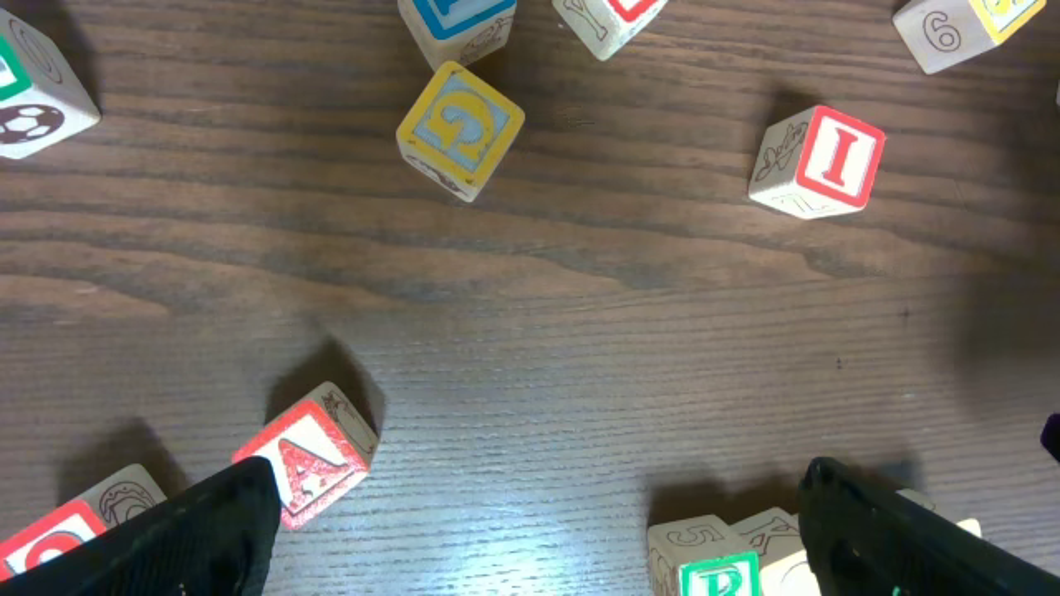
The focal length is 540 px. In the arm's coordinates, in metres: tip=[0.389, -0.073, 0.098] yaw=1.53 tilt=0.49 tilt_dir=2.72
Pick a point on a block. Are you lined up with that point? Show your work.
Block: pixel (461, 124)
Going straight down, the gripper lands at: (476, 388)
Offset right in the image ~ -0.008 m
Offset up in the image ~ 0.088 m
Image right, in the arm's axes = (cos(yaw), sin(yaw)) = (cos(1.53), sin(1.53)) = (0.041, 0.999)
Image up, in the arm's axes = (-sin(yaw), cos(yaw)) = (-0.999, 0.041)
Move = offset right * image right + offset up * image up = -0.008 * (0.041, 0.999) + 0.088 * (-0.999, 0.041) = (-0.088, -0.004) m
New position = tip + move = (0.389, -0.073) + (-0.088, -0.004) = (0.301, -0.077) m
Length of the move = sqrt((-0.088)**2 + (-0.004)**2) = 0.088 m
Lined up (within 0.02 m)? 0.088 >= 0.02, so no
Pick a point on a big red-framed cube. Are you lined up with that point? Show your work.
Big red-framed cube: pixel (72, 523)
Going straight down, the gripper lands at: (476, 388)
Offset right in the image ~ -0.117 m
Offset up in the image ~ -0.031 m
Image right, in the arm's axes = (cos(yaw), sin(yaw)) = (cos(1.53), sin(1.53)) = (0.041, 0.999)
Image up, in the arm's axes = (-sin(yaw), cos(yaw)) = (-0.999, 0.041)
Move = offset right * image right + offset up * image up = -0.117 * (0.041, 0.999) + (-0.031) * (-0.999, 0.041) = (0.026, -0.118) m
New position = tip + move = (0.389, -0.073) + (0.026, -0.118) = (0.415, -0.191) m
Length of the move = sqrt(0.026**2 + (-0.118)**2) = 0.121 m
Lined up (within 0.02 m)? 0.121 >= 0.02, so no
